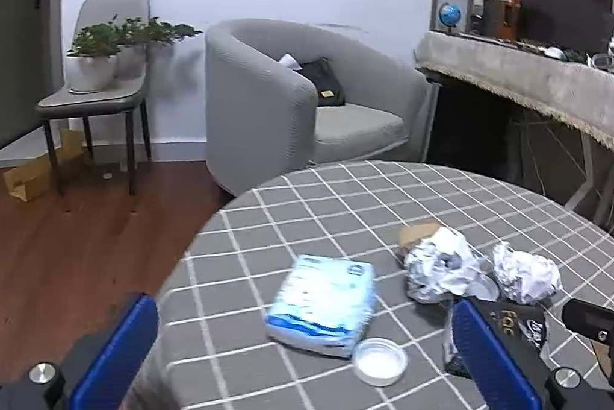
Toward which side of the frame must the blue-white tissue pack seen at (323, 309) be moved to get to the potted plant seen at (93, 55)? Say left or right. left
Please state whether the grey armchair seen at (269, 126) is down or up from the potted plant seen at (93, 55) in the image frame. down
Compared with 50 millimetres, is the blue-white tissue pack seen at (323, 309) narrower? no
